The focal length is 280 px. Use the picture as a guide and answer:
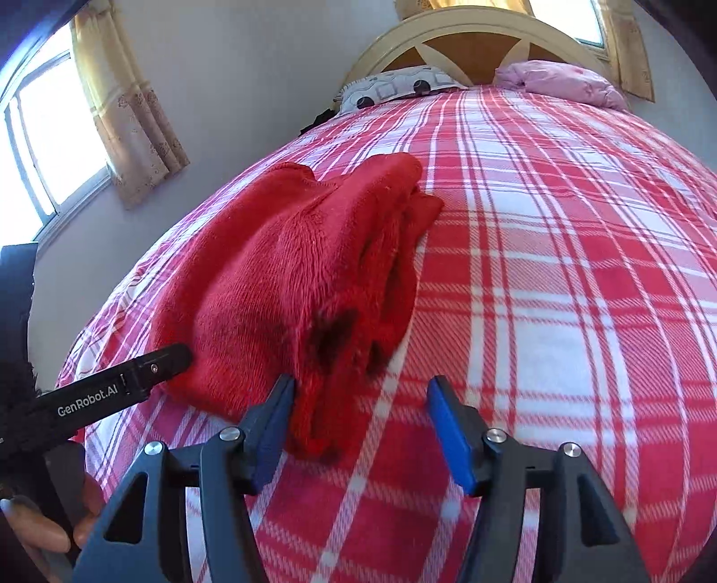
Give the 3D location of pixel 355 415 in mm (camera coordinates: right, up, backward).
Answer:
(-3, -52, -126)

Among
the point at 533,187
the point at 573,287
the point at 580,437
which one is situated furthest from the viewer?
the point at 533,187

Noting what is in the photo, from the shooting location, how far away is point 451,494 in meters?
0.088

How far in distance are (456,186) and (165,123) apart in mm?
1503

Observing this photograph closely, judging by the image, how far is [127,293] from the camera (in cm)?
32.1

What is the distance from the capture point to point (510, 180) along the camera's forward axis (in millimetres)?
238

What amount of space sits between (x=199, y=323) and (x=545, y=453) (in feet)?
0.644

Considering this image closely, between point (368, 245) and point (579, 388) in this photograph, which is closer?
point (579, 388)

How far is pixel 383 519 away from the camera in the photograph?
88 mm

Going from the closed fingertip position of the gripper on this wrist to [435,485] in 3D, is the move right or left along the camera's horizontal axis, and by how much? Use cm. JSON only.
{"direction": "right", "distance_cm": 2.9}

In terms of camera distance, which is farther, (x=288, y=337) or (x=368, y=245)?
(x=368, y=245)

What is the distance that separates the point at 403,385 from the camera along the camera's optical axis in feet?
0.428

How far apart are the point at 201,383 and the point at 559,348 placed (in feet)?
0.645

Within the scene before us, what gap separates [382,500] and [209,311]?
14.4cm

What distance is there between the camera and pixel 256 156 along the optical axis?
1536 millimetres

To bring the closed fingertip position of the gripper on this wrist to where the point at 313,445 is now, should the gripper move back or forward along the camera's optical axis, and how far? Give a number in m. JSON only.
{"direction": "back", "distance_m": 0.019}

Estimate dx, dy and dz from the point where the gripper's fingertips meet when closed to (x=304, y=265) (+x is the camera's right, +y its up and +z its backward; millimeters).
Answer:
(-29, 58, -5)

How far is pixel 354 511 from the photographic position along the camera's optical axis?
3.66 inches

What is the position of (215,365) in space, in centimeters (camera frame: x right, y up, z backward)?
(-8.3, -3.2, -14.0)

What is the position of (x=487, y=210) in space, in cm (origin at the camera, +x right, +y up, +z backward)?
(11.0, 8.6, -21.2)

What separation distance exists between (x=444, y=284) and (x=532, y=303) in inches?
2.25

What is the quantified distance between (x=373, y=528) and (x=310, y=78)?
6.977ft

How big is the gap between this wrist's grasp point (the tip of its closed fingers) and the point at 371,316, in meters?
0.033

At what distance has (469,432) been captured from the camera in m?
0.076

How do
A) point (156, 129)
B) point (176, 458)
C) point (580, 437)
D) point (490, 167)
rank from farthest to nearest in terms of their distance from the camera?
point (156, 129) → point (490, 167) → point (580, 437) → point (176, 458)

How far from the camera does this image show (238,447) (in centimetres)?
6.8
